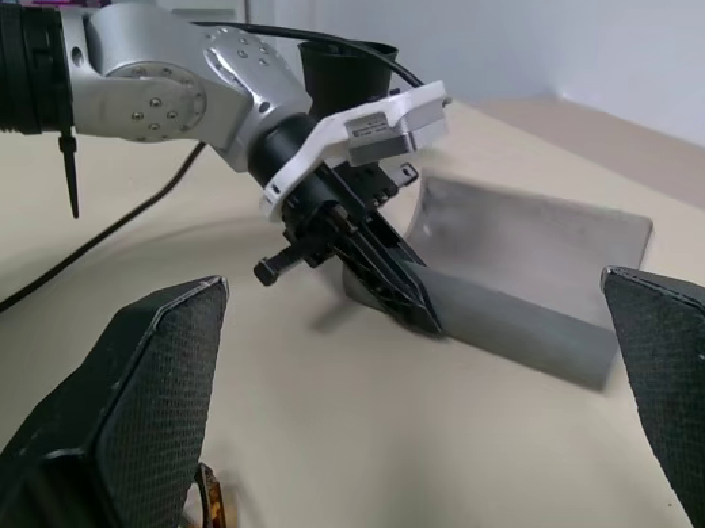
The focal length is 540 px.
Question: Please report how much more distance separates the camera from the spot at (x=114, y=8) than from the spot at (x=361, y=490).
[A] 0.095 m [B] 0.050 m
Answer: B

Question: At what distance from the camera does the spot at (x=444, y=247) appear?
[A] 0.362 m [B] 0.253 m [C] 0.520 m
Answer: A

Question: What depth would a depth sensor at the camera report for the spot at (x=419, y=367)?
[A] 1.080 m [B] 0.541 m [C] 0.271 m
Answer: C

Question: Calculate the distance from the spot at (x=114, y=8) to the spot at (x=281, y=61).
[A] 0.090 m [B] 0.053 m
Answer: A

Question: The spot at (x=281, y=61) — depth?
[A] 0.309 m [B] 0.558 m [C] 1.814 m [D] 1.006 m
Answer: A

Question: What's the camera's distance to the spot at (x=281, y=99)?
[A] 2.922 m [B] 1.352 m [C] 0.290 m [D] 0.626 m
Answer: C

Question: Please report the distance between the lens and the spot at (x=400, y=167).
[A] 2.569 m [B] 0.657 m [C] 1.299 m [D] 0.332 m
Answer: D

Question: What distance is there between the spot at (x=361, y=490) and the spot at (x=419, y=367)?
[A] 0.079 m [B] 0.130 m [C] 0.213 m [D] 0.048 m
Answer: A

